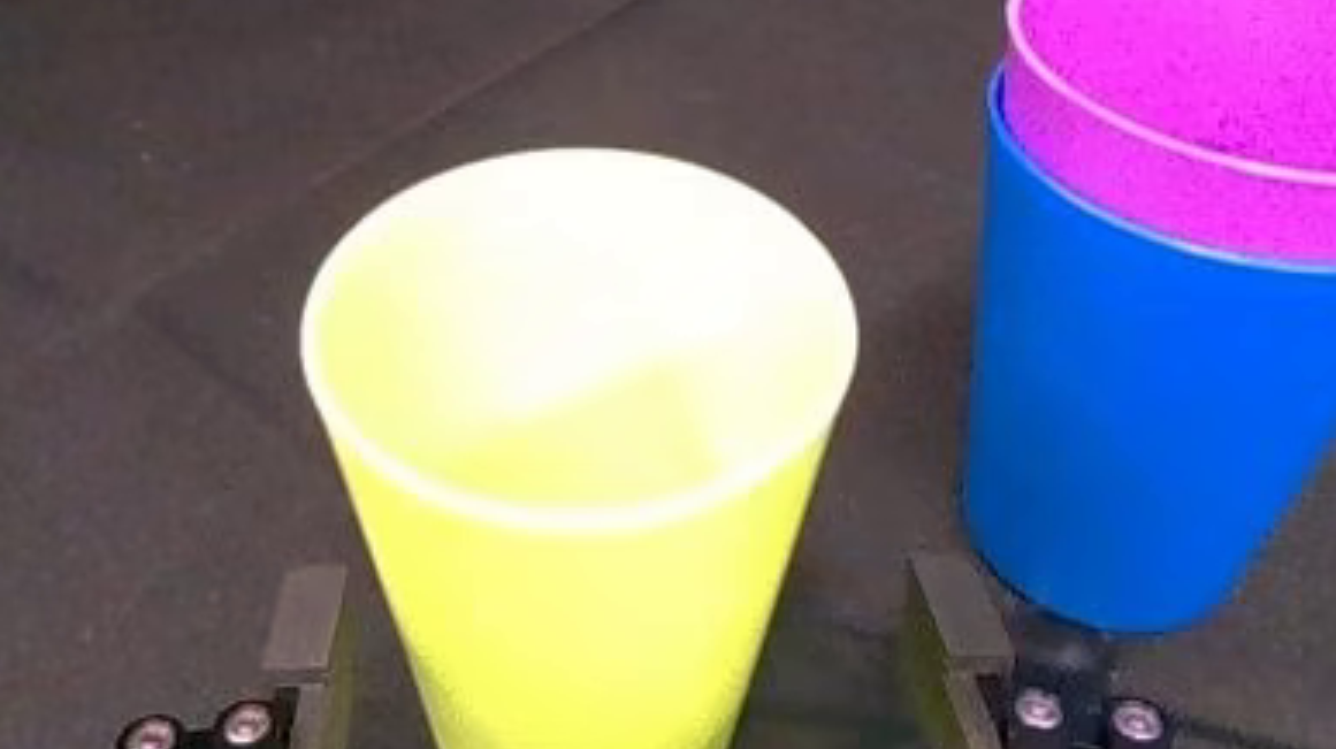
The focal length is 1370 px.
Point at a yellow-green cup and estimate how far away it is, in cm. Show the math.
Position in the image: (585, 353)
Opposite edges: (513, 156), (725, 747)
Apparent span = sqrt((725 - 513)^2 + (747 - 156)^2) = 628 px
Physical span ≈ 8.6 cm
Depth = focal length * physical span / apparent span = 1370 * 8.6 / 628 = 18.8 cm
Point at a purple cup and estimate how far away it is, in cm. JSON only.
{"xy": [1244, 101], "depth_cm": 21.1}
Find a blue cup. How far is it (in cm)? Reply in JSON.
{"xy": [1168, 384], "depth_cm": 17.7}
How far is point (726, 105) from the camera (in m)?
0.344
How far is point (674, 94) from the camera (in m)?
0.349
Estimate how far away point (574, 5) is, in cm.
38.8
